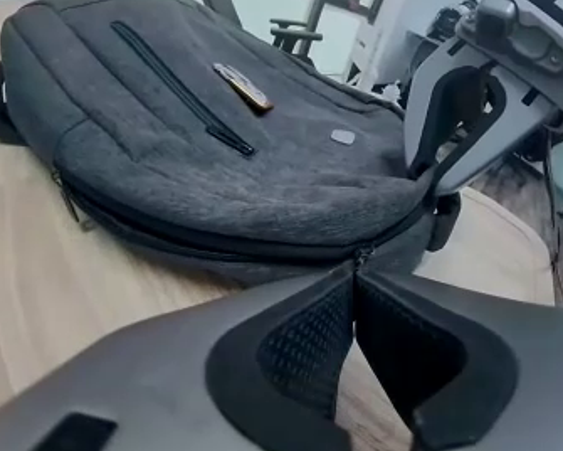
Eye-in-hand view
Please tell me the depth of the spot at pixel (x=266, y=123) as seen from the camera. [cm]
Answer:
About 22.5 cm
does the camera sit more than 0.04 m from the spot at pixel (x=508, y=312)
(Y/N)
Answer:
Y
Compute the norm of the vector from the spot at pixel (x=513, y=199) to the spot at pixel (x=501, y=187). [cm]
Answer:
About 15.9 cm
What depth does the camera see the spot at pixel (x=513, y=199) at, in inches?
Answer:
About 66.5 in
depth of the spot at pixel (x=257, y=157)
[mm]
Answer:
About 198 mm
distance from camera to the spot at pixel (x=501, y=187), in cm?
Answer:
About 177.5 cm
